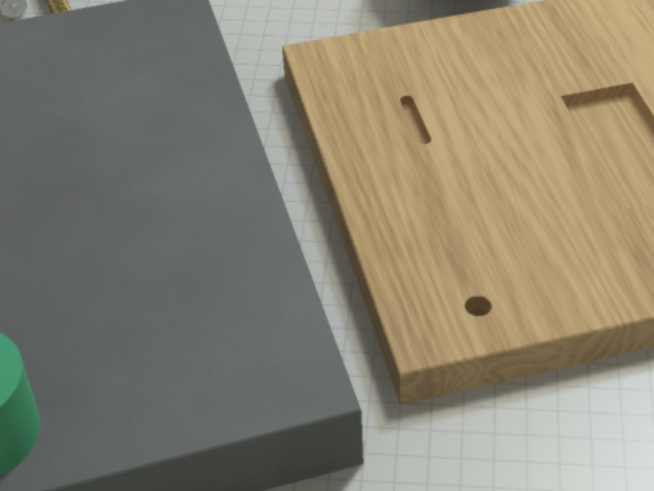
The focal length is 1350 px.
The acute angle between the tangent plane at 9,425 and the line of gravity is 0 degrees.
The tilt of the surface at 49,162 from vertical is 90 degrees.
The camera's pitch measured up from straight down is 44 degrees.
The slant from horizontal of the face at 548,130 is 0 degrees.
